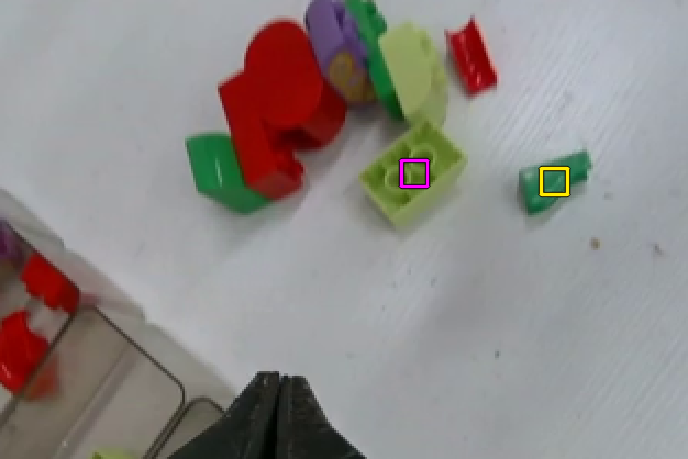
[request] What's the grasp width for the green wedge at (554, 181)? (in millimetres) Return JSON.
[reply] {"value_mm": 18}
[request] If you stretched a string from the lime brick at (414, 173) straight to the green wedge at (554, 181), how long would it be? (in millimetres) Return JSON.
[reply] {"value_mm": 67}
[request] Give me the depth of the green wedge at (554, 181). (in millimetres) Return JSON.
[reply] {"value_mm": 290}
